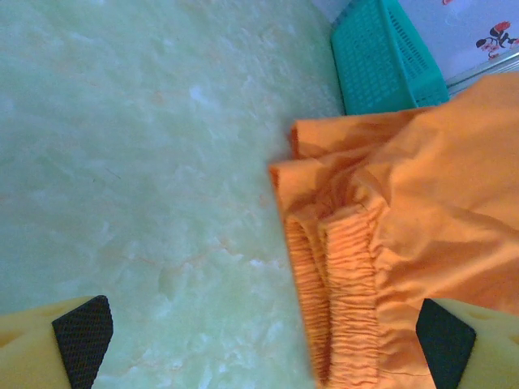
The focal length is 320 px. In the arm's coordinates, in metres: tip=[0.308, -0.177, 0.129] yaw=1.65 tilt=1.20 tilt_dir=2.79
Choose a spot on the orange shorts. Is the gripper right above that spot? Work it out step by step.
Orange shorts: pixel (421, 211)
Going straight down, the gripper lands at: (103, 321)
Offset right in the picture ≈ 0.211 m
Offset up in the picture ≈ 0.106 m
Picture right, in the arm's axes = (cos(yaw), sin(yaw)) = (cos(1.65), sin(1.65)) = (-0.079, 0.997)
Picture up, in the arm's axes = (-sin(yaw), cos(yaw)) = (-0.997, -0.079)
Move = offset right × picture right + offset up × picture up = 0.211 × (-0.079, 0.997) + 0.106 × (-0.997, -0.079) = (-0.122, 0.202) m
Goal = tip + move = (0.308, -0.177) + (-0.122, 0.202) = (0.186, 0.025) m
Length of the move = √((-0.122)² + 0.202²) = 0.236 m
Lined up (within 0.02 m)? 0.236 ≥ 0.02, so no
